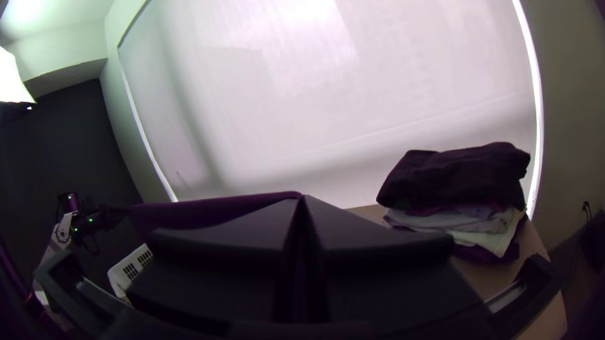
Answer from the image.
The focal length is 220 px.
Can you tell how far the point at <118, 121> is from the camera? approx. 111.1 cm
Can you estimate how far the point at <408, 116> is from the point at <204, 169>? approx. 89.4 cm
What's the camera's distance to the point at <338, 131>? approx. 69.6 cm
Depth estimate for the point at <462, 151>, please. approx. 36.4 cm
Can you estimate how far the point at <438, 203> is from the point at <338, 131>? approx. 41.5 cm
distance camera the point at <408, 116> approx. 60.6 cm
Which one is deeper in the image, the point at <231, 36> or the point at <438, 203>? the point at <231, 36>
